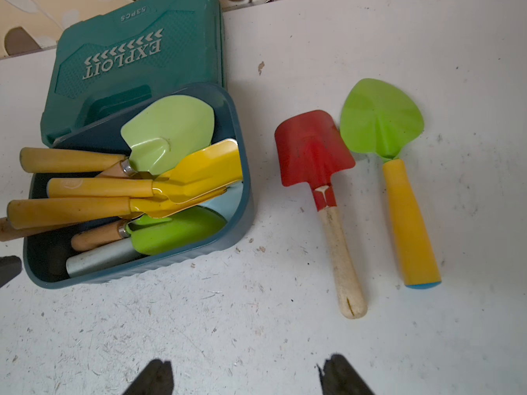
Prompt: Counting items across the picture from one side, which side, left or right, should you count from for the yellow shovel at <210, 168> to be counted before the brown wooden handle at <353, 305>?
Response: Left

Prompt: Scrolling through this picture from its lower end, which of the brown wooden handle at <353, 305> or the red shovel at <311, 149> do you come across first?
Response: The brown wooden handle

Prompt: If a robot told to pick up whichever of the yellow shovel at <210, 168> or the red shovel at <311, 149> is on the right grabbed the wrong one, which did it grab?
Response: The yellow shovel

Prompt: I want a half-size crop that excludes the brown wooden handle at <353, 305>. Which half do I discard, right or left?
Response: Right

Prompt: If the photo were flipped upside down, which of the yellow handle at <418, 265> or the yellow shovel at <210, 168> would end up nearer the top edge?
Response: The yellow handle

